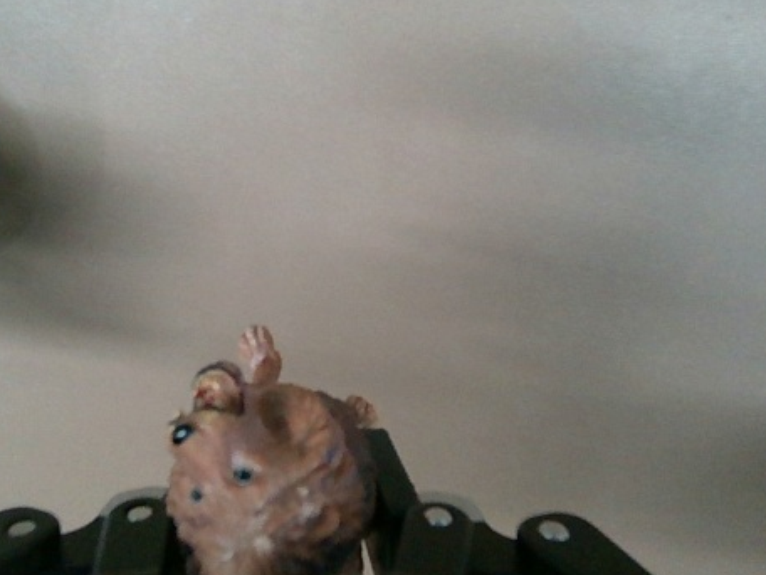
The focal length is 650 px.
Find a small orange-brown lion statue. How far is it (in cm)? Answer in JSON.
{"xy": [271, 480], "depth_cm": 10.1}
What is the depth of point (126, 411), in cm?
35.8
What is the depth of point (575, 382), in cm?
34.6
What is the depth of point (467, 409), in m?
0.353
